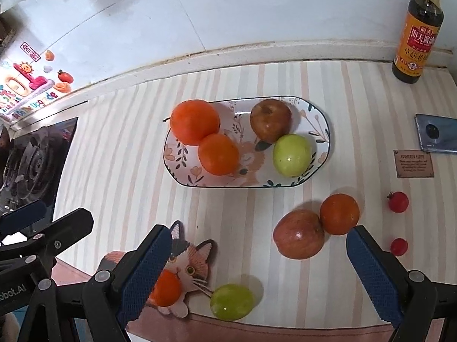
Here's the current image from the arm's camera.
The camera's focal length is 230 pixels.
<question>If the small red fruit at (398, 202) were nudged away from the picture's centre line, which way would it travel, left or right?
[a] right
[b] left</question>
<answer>a</answer>
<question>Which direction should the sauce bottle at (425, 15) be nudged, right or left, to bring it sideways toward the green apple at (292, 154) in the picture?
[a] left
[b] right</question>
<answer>a</answer>
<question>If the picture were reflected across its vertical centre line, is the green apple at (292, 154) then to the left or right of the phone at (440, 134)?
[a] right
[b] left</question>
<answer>a</answer>
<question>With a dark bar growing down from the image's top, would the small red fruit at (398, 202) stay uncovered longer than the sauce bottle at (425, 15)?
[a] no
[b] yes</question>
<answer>b</answer>
